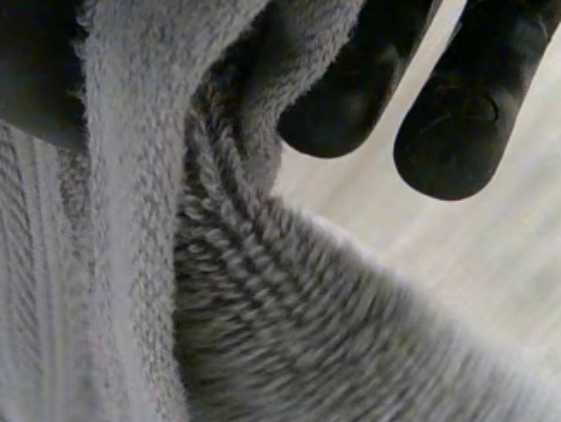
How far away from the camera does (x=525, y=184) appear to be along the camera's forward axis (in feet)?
1.856

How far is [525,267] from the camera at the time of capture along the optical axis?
55.3 centimetres

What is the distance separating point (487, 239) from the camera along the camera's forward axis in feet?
1.854

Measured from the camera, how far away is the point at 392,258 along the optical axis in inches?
22.97

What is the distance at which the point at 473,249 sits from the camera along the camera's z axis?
56.6 cm

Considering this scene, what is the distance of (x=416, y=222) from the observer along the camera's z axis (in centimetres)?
58.4

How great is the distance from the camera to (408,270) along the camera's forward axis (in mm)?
578

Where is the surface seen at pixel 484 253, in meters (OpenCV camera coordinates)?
(0.164, 0.034, 0.564)

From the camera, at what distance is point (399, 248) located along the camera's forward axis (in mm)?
583

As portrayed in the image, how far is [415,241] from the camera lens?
0.581 m

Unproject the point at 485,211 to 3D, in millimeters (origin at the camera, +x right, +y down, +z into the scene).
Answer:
(168, 1, 570)
